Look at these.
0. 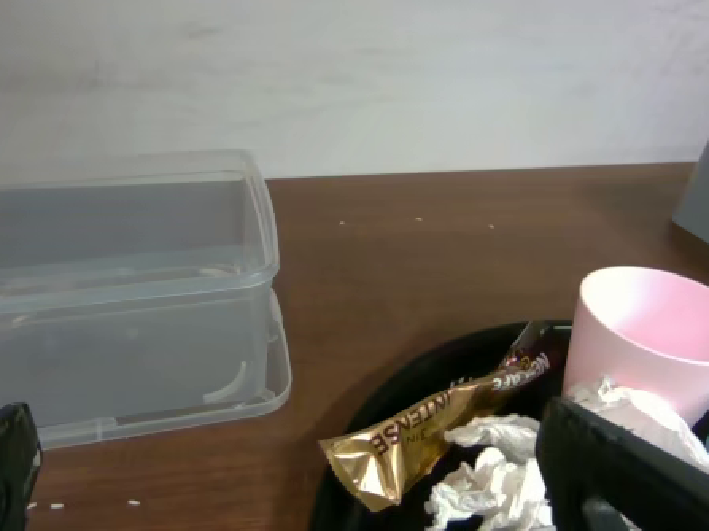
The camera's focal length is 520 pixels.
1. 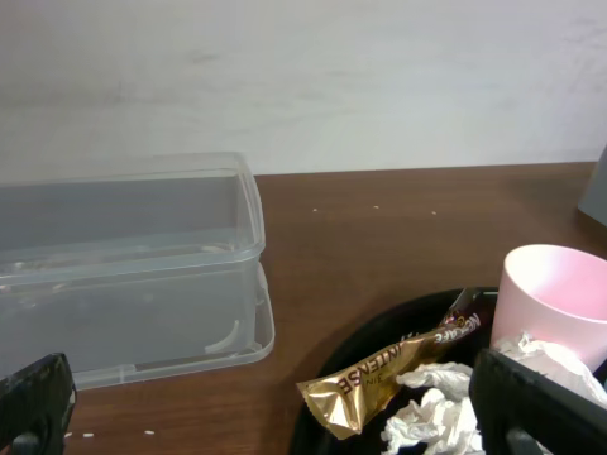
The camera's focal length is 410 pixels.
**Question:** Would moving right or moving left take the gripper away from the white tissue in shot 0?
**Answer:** left

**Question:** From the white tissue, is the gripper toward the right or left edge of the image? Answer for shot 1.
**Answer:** left

